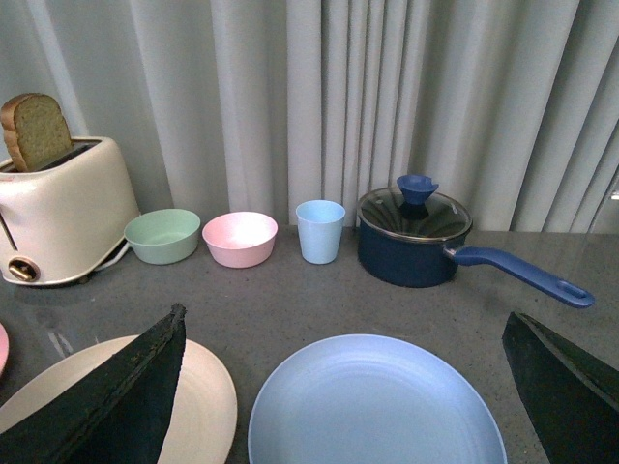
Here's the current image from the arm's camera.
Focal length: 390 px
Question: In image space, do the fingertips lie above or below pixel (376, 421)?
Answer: above

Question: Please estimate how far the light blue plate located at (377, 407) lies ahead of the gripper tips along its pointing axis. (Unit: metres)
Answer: 0.172

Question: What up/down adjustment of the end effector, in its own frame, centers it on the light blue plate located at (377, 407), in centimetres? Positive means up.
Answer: -27.1

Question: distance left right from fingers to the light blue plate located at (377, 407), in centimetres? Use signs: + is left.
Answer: -6.0

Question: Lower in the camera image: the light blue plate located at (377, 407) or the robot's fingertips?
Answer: the light blue plate located at (377, 407)

